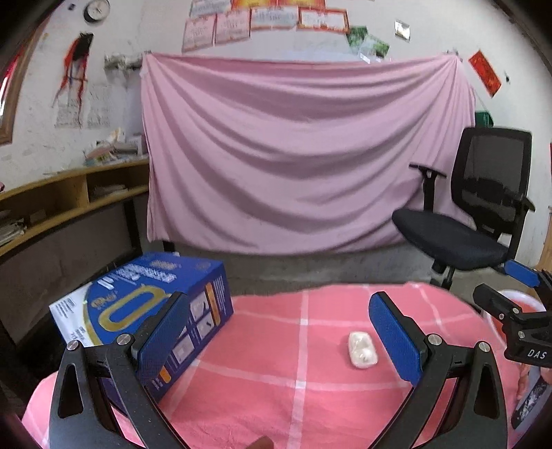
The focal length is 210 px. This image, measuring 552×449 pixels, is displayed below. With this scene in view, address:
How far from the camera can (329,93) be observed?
80.2cm

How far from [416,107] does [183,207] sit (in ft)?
4.296

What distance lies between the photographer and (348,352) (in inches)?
7.78

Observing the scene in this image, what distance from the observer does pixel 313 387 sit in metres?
0.154

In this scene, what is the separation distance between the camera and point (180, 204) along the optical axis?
0.967 metres

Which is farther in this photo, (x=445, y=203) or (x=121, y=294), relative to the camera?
(x=445, y=203)

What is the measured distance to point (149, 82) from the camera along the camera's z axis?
29.66 inches

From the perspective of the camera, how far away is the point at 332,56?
2.530 feet

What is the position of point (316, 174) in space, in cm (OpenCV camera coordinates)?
(18.3, -27.1, 93.8)

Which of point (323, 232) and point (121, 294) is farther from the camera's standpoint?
point (323, 232)

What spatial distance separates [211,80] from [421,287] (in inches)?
44.24

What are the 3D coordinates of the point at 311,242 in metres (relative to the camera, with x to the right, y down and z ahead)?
(0.164, 0.046, 1.014)

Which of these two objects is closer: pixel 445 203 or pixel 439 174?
pixel 439 174

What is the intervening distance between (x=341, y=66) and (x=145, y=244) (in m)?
1.534

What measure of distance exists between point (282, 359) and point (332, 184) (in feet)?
2.851

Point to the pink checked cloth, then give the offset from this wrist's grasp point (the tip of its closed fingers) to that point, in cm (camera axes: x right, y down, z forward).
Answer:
(304,380), offset (2.6, 10.3, 3.2)

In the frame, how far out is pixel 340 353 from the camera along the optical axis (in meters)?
0.197

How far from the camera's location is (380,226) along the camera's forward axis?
37.79 inches
